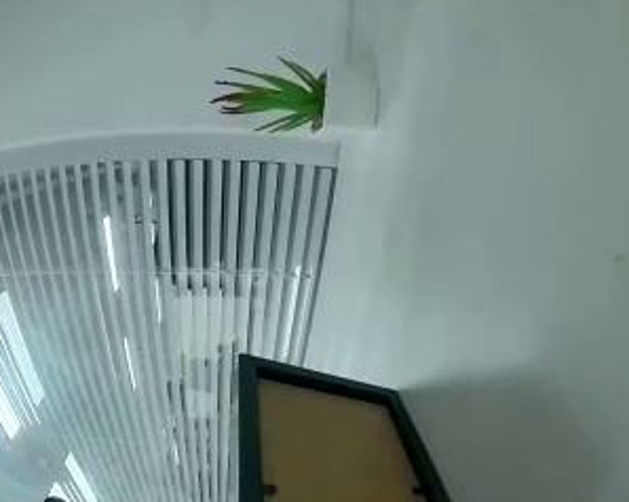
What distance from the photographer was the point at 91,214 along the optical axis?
39.6cm

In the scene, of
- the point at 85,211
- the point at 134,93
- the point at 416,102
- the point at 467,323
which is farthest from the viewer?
the point at 85,211

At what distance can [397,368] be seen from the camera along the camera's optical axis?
0.711ft

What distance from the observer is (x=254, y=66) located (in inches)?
14.47

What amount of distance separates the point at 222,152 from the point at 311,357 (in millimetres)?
322

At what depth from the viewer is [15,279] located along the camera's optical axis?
1.262 feet

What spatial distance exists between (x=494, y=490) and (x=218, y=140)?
16.05 inches

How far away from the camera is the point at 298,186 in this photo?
0.450 metres

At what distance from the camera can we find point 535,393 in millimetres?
106

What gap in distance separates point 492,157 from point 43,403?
0.780 meters

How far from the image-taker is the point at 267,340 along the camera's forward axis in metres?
0.513

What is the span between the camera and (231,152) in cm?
38.9

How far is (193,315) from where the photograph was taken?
18.65 inches

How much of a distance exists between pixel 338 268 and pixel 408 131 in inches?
7.52

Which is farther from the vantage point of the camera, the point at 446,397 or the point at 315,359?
the point at 315,359

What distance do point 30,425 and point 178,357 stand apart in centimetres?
43.2

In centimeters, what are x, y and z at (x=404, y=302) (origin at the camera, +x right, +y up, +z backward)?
(6.3, -3.4, -22.4)

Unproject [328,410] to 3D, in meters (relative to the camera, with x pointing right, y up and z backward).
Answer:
(0.008, -0.072, -0.136)

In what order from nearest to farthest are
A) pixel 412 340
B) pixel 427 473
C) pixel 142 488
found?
pixel 427 473, pixel 412 340, pixel 142 488

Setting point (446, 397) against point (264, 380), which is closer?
point (264, 380)

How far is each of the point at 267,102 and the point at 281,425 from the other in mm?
273

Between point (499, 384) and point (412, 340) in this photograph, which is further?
point (412, 340)

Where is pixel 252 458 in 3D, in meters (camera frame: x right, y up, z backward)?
(-0.021, -0.077, -0.101)
